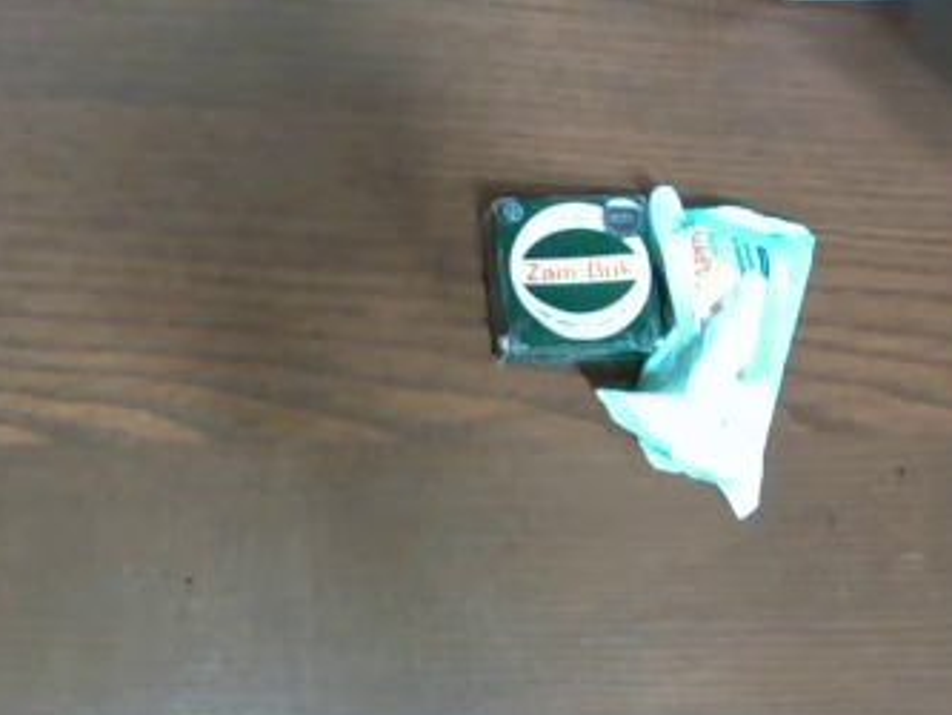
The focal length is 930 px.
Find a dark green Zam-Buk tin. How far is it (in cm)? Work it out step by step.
Location: (578, 296)
Opposite edges: (489, 282), (655, 276)
Size in pixels = √((655 - 489)² + (282 - 276)²) = 166 px
Actual size ≈ 6.5 cm
Distance from the camera = focal length × actual size / size in pixels = 930 × 6.5 / 166 = 36.4 cm
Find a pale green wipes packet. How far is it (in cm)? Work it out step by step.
Location: (698, 410)
Opposite edges: (672, 471), (742, 209)
Size in pixels = √((742 - 672)² + (471 - 209)²) = 271 px
Actual size ≈ 10.9 cm
Distance from the camera = focal length × actual size / size in pixels = 930 × 10.9 / 271 = 37.4 cm
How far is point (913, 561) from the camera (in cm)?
38.3
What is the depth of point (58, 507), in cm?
35.4
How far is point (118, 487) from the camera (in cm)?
35.7
